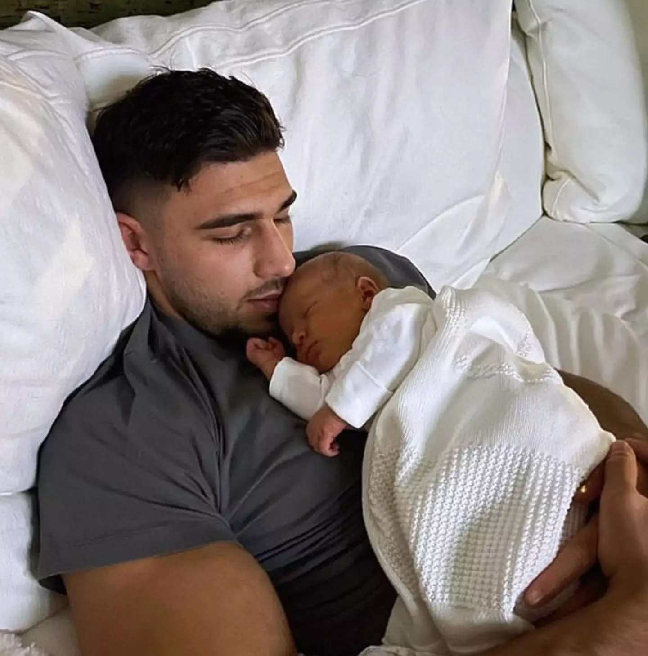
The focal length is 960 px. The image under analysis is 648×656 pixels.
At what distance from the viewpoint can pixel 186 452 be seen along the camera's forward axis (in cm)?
104

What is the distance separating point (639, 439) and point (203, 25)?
2.58ft

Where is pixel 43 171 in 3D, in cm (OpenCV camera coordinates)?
(-28, -16, 97)

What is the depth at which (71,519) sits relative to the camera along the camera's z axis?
3.19 feet

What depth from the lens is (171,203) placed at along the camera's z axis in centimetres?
118

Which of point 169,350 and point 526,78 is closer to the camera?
point 169,350

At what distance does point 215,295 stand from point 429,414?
13.0 inches

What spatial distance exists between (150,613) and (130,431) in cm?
19

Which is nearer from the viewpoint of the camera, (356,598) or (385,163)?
(356,598)

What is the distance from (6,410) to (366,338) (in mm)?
393

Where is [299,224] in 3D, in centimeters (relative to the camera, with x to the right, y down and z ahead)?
(-4, -15, 136)

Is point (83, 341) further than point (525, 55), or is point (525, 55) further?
point (525, 55)

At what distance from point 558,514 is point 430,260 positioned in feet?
2.34

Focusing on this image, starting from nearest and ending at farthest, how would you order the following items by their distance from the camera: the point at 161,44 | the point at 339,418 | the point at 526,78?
the point at 339,418
the point at 161,44
the point at 526,78

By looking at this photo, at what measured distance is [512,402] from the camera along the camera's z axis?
101 cm

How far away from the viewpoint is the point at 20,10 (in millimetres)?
1298

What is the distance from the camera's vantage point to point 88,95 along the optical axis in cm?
118

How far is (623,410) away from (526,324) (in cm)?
21

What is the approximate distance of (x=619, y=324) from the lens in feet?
5.02

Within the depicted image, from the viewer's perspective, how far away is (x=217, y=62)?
1302 millimetres

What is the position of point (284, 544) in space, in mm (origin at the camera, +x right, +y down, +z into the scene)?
(-45, 245, 1092)

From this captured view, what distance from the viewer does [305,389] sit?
1124 millimetres

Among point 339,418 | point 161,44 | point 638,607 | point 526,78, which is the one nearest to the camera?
point 638,607
